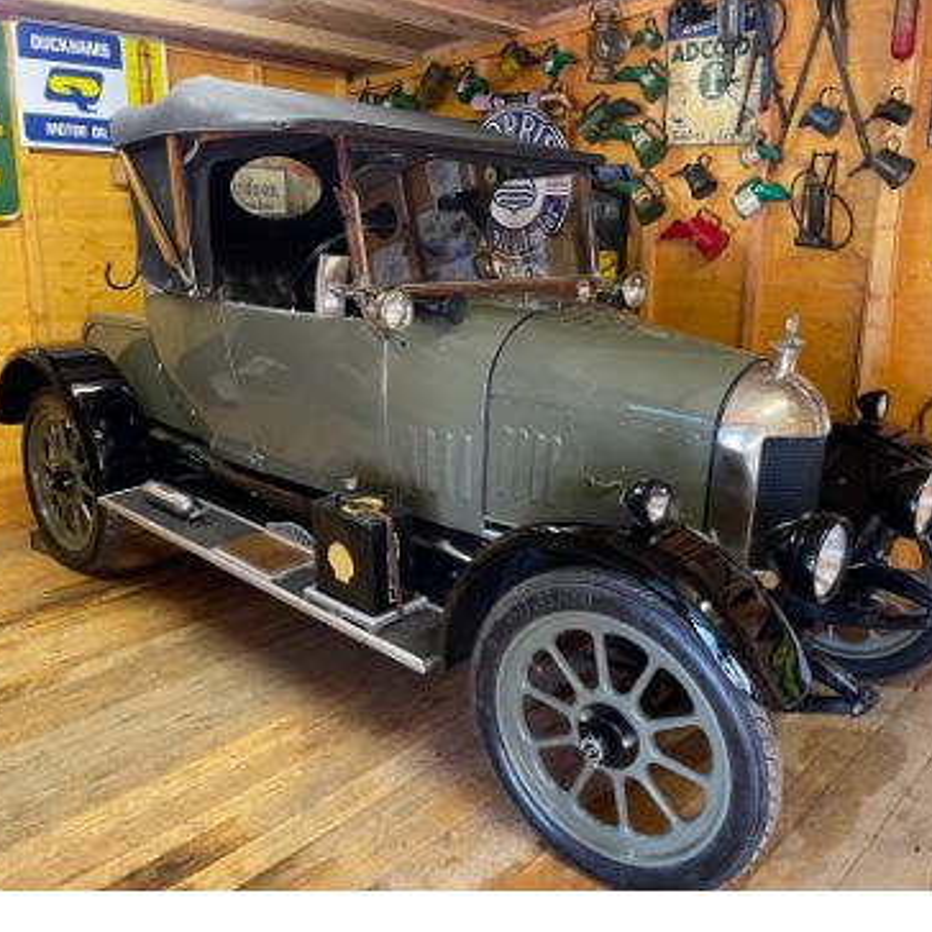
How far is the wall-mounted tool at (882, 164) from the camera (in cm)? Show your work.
Opposite edges: (862, 158), (914, 173)
Real span across the view ≈ 19.7 cm
Span in the image = √((914 − 862)² + (173 − 158)²) = 54 px
Focal length ≈ 880 px
Depth = focal length × real span ÷ span in the image = 880 × 19.7 ÷ 54 = 321.0 cm
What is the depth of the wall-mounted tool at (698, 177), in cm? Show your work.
Opposite edges: (687, 161), (712, 194)
Real span across the view ≈ 17.7 cm
Span in the image = √((712 − 687)² + (194 − 161)²) = 41 px
Depth = focal length × real span ÷ span in the image = 880 × 17.7 ÷ 41 = 379.9 cm
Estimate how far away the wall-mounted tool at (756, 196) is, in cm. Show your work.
Opposite edges: (732, 208), (784, 185)
Real span across the view ≈ 23.0 cm
Span in the image = √((784 − 732)² + (208 − 185)²) = 57 px
Depth = focal length × real span ÷ span in the image = 880 × 23.0 ÷ 57 = 355.1 cm
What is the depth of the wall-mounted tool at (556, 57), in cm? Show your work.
Opposite edges: (541, 60), (576, 60)
Real span across the view ≈ 16.4 cm
Span in the image = 576 − 541 = 35 px
Depth = focal length × real span ÷ span in the image = 880 × 16.4 ÷ 35 = 412.3 cm
